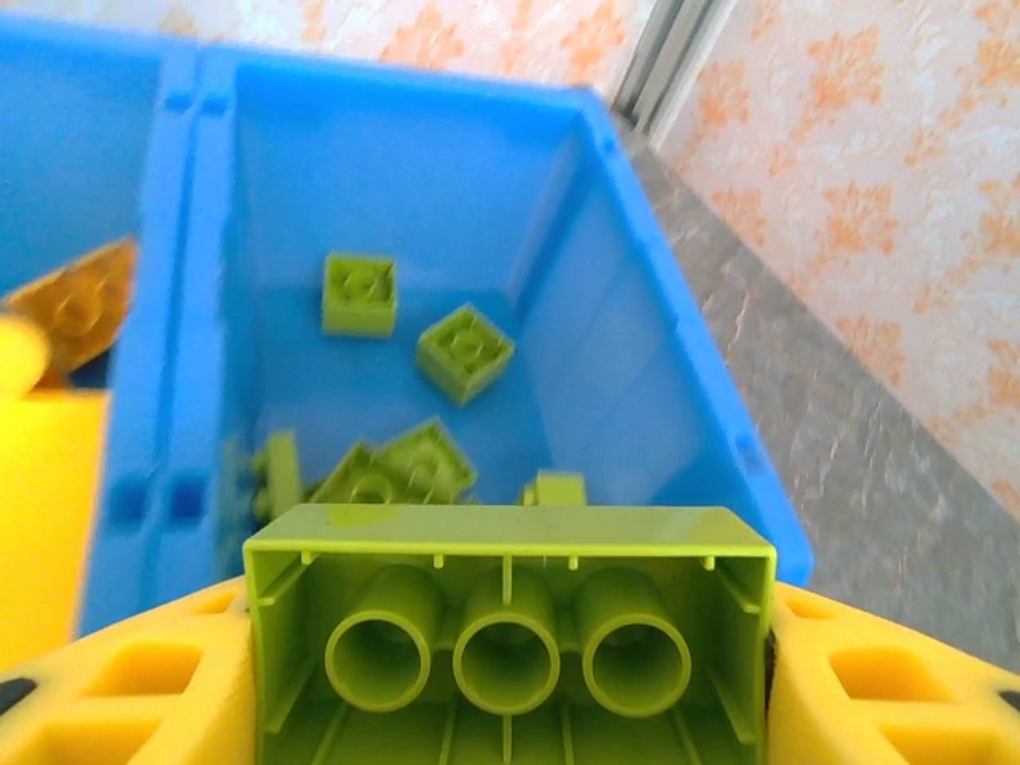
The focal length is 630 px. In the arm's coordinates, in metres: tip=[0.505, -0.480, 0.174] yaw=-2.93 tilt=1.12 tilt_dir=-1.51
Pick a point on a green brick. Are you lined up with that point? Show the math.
Green brick: pixel (451, 633)
Spot straight below the gripper: (510, 616)
Error right in the picture ≈ -0.010 m
Error up in the picture ≈ -0.005 m
Picture right, in the arm's axes = (cos(yaw), sin(yaw)) = (cos(-2.93), sin(-2.93)) = (-0.978, -0.210)
Picture up, in the arm's axes = (-sin(yaw), cos(yaw)) = (0.210, -0.978)
Move = error right * picture right + error up * picture up = -0.010 * (-0.978, -0.210) + (-0.005) * (0.210, -0.978) = (0.009, 0.007) m
Target = tip + move = (0.505, -0.480) + (0.009, 0.007) = (0.514, -0.473) m
Length of the move = sqrt(0.009^2 + 0.007^2) = 0.011 m
Lined up (within 0.02 m)? 0.011 < 0.02, so yes
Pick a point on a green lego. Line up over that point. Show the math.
Green lego: pixel (462, 351)
Spot straight below the gripper: (510, 616)
Error right in the picture ≈ 0.016 m (measured parallel to the ground, though from here the point appears left of the landing spot)
Error up in the picture ≈ 0.156 m
Picture right, in the arm's axes = (cos(yaw), sin(yaw)) = (cos(-2.93), sin(-2.93)) = (-0.978, -0.210)
Picture up, in the arm's axes = (-sin(yaw), cos(yaw)) = (0.210, -0.978)
Move = error right * picture right + error up * picture up = 0.016 * (-0.978, -0.210) + 0.156 * (0.210, -0.978) = (0.017, -0.156) m
Target = tip + move = (0.505, -0.480) + (0.017, -0.156) = (0.522, -0.636) m
Length of the move = sqrt(0.017^2 + (-0.156)^2) = 0.157 m
Lined up already (within 0.02 m)? 0.157 >= 0.02, so no
